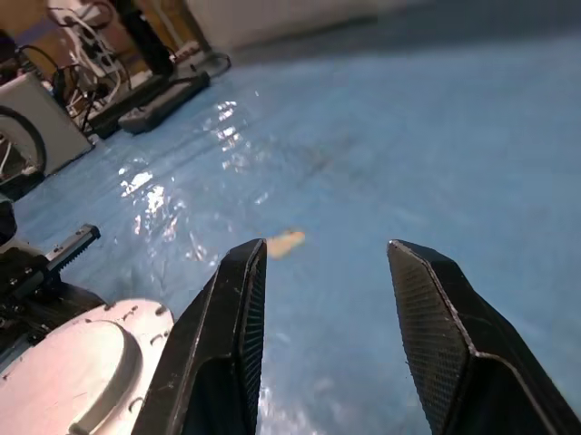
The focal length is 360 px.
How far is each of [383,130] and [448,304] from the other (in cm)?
24.6

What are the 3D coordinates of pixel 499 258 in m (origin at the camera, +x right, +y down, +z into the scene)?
(0.096, 0.018, 0.162)

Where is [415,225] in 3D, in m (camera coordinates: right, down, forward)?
(0.070, 0.003, 0.199)

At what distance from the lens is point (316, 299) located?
0.19 metres

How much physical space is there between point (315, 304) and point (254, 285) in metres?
0.11

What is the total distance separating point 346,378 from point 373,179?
0.14 m

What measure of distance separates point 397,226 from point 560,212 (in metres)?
0.08

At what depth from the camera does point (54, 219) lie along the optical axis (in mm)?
474

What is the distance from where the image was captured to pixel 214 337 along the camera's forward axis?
0.211 ft

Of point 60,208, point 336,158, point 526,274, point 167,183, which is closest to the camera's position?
point 526,274

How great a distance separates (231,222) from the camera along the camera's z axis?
280 millimetres

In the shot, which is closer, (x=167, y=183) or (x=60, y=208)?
(x=167, y=183)

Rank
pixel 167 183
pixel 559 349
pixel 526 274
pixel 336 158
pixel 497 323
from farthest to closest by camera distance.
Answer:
pixel 167 183, pixel 336 158, pixel 526 274, pixel 559 349, pixel 497 323

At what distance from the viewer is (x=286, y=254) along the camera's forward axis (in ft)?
0.74

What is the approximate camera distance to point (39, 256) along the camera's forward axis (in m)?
0.23

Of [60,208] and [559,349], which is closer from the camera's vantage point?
[559,349]

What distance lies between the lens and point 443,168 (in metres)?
0.23

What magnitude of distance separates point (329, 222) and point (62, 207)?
17.38 inches

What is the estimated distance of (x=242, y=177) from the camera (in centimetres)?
33.4

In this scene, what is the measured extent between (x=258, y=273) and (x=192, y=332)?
2.2cm

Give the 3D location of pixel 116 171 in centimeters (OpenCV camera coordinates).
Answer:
(-25.3, -7.1, 52.6)

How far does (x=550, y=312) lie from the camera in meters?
0.14
